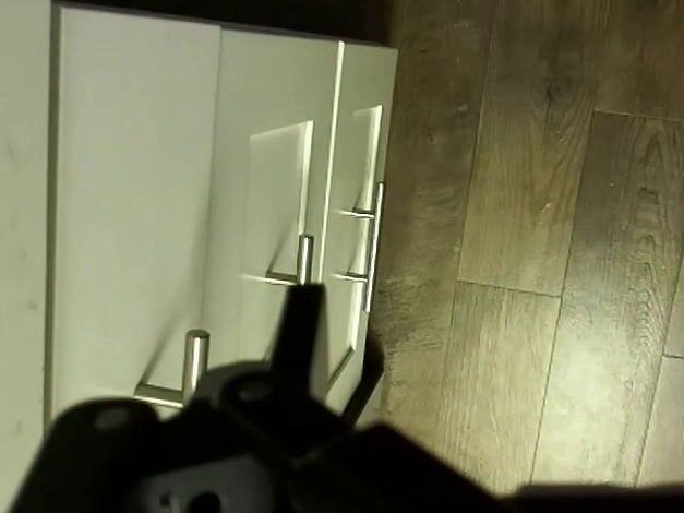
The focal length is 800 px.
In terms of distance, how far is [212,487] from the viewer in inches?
4.51

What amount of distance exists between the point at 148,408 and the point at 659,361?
114.7 cm

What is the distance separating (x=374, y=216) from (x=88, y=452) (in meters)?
0.83

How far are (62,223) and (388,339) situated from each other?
3.077 feet

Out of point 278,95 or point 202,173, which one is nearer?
point 202,173

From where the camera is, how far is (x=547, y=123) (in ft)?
3.63

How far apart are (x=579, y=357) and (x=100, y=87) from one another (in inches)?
38.23

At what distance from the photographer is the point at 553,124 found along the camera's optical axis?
3.630 feet

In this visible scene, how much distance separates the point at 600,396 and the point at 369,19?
0.65 m

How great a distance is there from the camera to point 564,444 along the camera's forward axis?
3.963 feet

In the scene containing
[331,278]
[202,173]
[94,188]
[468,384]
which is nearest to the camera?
[94,188]

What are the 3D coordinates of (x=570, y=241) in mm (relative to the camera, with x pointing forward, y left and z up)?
(1135, -330, 21)

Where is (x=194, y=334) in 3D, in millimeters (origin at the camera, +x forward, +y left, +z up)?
(411, 74, -39)

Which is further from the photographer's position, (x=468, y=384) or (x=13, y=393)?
(x=468, y=384)

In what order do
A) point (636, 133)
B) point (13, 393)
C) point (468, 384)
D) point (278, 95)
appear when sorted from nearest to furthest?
point (13, 393)
point (278, 95)
point (636, 133)
point (468, 384)

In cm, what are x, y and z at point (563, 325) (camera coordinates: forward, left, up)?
(116.5, -32.8, -10.3)

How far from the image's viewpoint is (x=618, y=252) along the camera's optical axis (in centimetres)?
112.2

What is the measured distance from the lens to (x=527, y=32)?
3.574 feet

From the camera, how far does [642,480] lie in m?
1.19

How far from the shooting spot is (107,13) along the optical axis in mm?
335

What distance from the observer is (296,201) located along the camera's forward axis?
0.69 m

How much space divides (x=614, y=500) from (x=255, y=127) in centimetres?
48.1
